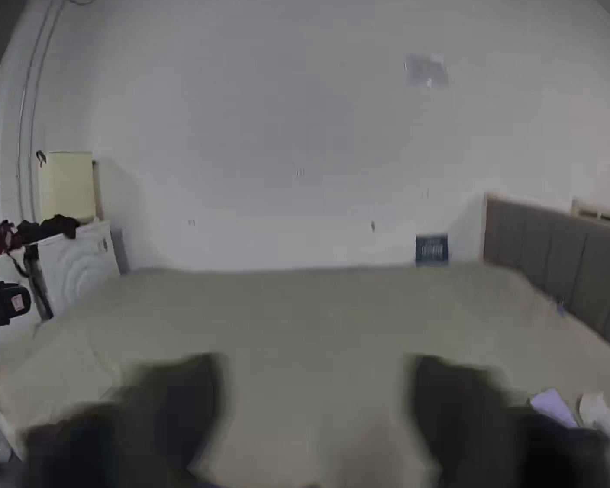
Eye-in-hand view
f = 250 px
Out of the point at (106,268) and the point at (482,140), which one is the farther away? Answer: point at (106,268)
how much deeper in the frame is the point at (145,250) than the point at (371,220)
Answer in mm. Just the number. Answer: 221
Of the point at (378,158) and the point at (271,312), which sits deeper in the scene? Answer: point at (378,158)
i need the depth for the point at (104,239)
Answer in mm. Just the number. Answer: 1203
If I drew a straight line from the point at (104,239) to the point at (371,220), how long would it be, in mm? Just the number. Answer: 1569
